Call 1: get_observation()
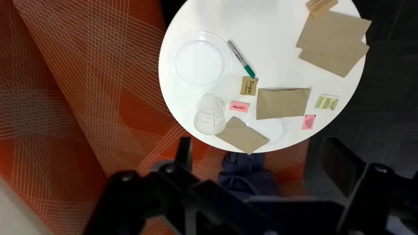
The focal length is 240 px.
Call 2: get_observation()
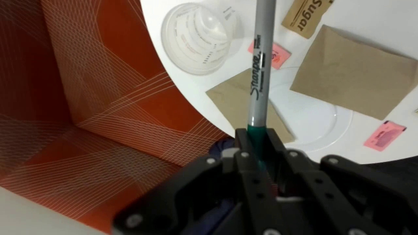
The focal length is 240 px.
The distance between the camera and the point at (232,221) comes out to 85 mm.
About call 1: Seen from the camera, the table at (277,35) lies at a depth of 650 mm.
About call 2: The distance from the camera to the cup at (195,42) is 368 mm.
